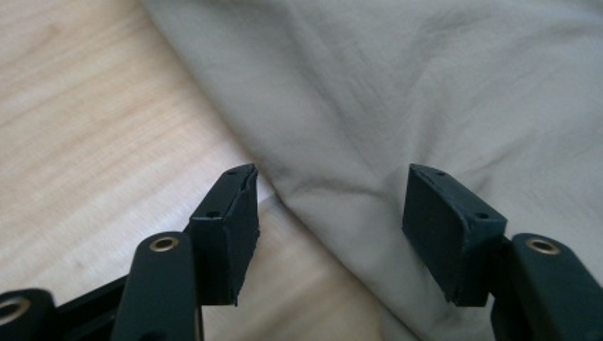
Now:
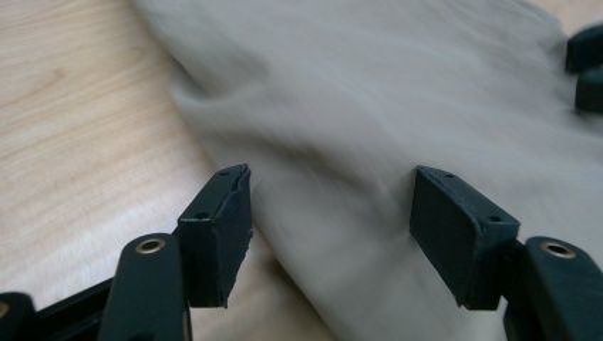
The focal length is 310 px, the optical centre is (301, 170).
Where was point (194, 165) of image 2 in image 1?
[205, 115]
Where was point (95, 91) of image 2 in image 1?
[94, 45]
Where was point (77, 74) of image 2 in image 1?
[73, 28]
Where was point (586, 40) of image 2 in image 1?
moved
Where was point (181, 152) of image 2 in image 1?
[192, 103]
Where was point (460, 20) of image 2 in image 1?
out of view
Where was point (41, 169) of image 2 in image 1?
[47, 132]
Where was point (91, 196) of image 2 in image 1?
[101, 157]
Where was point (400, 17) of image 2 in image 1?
out of view
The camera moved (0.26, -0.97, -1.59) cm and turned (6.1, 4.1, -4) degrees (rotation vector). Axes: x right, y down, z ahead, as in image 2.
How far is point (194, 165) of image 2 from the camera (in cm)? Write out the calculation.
Match in image 1: (205, 115)
Lens distortion: small
With the camera's turn undone = (205, 115) rotated by (-6.1, -4.1, 4) degrees = (185, 140)
Shift in y = 140 − 165 = -25 px
Pixels from centre = 140 − 170 = -30 px
Depth = (focal length × move down − pixels from centre × move ahead) / shift = (310 × (-0.97) − (-30) × (-1.59)) / (-25) = (-300.7 − 47.7) / (-25) = -348.4 / (-25) = 13.9 cm
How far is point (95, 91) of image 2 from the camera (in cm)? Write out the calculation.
Match in image 1: (94, 45)
Lens distortion: small
With the camera's turn undone = (94, 45) rotated by (-6.1, -4.1, 4) degrees = (78, 62)
Shift in y = 62 − 91 = -29 px
Pixels from centre = 62 − 170 = -108 px
Depth = (focal length × move down − pixels from centre × move ahead) / shift = (310 × (-0.97) − (-108) × (-1.59)) / (-29) = (-300.7 − 171.72) / (-29) = -472.42 / (-29) = 16.3 cm
